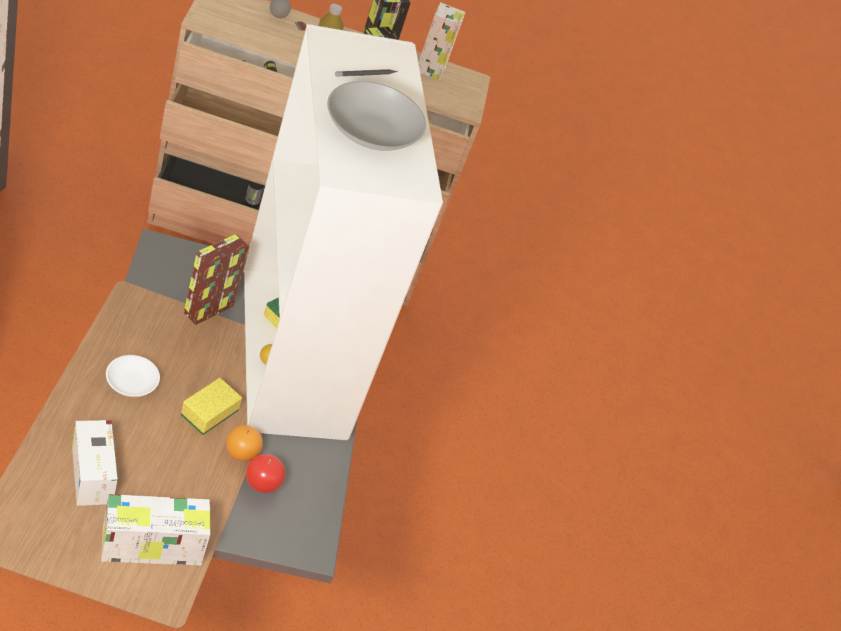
the depth at the box seen at 215,278, in m? Round it.
about 2.4 meters
How far back from the lens is the bowl seen at 132,376, in m? Round it.
about 2.3 meters
Tell me if the surface at 537,248 is beyond 2 meters from the camera.
yes
Could you estimate how far the sponge seen at 211,406 is from the camera, in m? Round it.
about 2.3 meters
What is the distance between the camera and the surface at 397,136, in m? Round it.
about 2.0 meters
Between the surface at 561,451 and the surface at 197,287, what's closest to the camera?
the surface at 197,287
